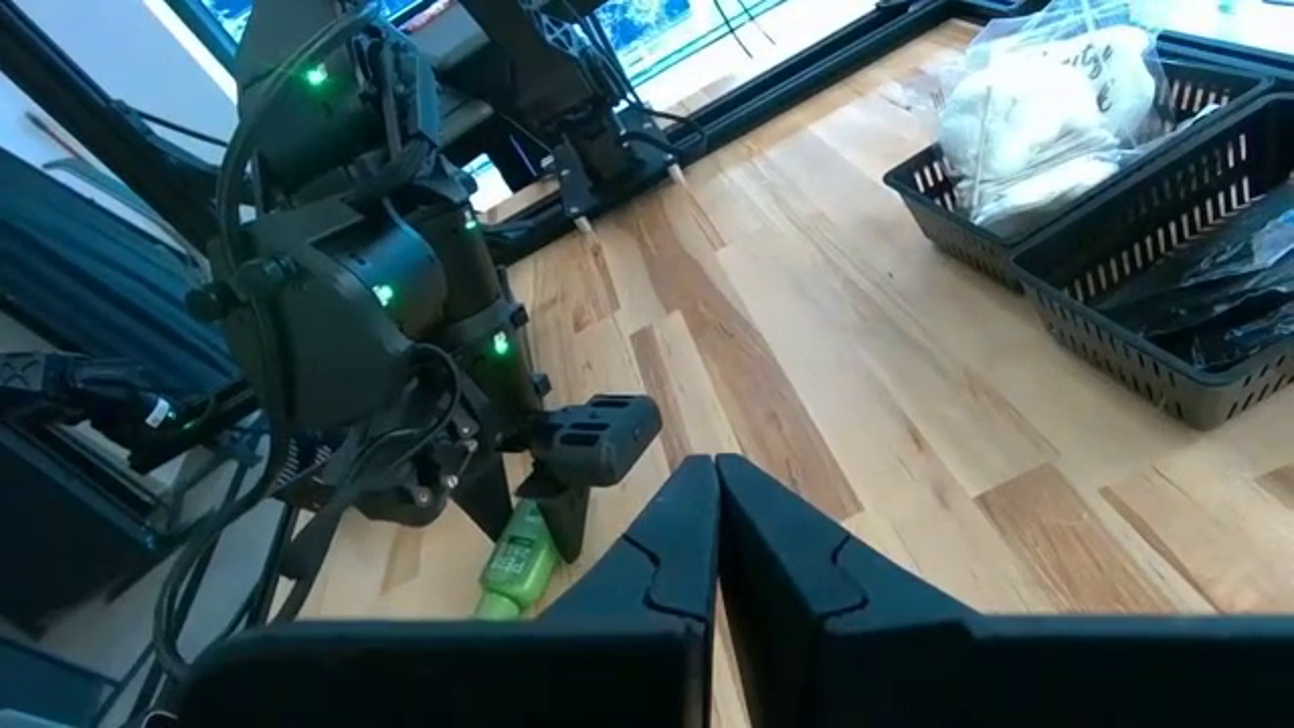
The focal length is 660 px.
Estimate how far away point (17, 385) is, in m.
0.647
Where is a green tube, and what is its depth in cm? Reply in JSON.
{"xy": [522, 559], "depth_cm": 35.9}
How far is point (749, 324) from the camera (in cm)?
45.6
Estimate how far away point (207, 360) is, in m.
2.638
